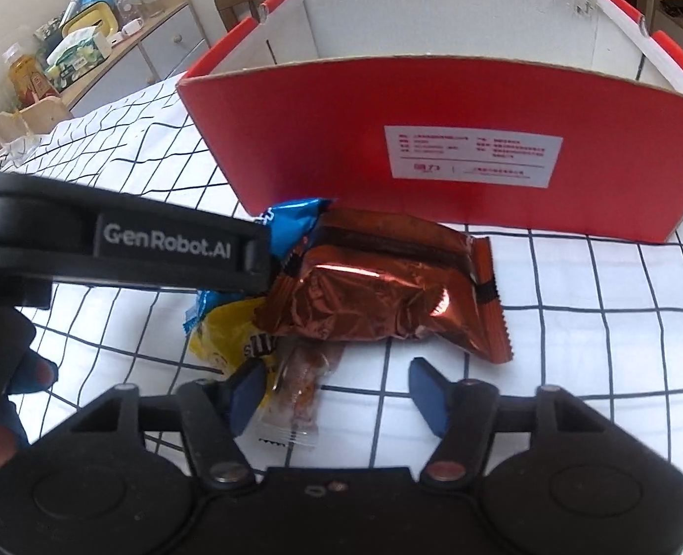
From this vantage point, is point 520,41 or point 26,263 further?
point 520,41

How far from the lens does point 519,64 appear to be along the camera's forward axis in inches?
4.14

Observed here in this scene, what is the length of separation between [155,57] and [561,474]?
1.015 meters

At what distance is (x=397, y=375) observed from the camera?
0.545ft

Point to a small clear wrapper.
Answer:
(297,388)

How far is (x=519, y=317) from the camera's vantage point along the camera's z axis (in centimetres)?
16.7

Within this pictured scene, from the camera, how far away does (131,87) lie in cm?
64.9

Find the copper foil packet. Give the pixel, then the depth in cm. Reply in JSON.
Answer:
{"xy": [372, 299], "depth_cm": 14.0}

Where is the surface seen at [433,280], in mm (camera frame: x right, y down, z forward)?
(35, 1, 139)

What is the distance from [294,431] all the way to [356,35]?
330mm

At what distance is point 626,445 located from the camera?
0.172 ft

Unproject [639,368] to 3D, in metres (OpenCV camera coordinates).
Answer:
(0.151, 0.046, 0.136)

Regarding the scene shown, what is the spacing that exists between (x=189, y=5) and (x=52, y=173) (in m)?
0.768

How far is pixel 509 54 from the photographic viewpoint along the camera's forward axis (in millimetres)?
271

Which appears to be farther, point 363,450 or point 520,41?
point 520,41

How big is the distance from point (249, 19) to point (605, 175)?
230 millimetres

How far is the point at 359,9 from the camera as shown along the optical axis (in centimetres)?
26.8

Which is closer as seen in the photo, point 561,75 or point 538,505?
point 538,505

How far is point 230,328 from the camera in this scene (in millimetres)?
152

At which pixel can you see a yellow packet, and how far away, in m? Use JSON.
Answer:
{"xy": [229, 338], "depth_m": 0.152}
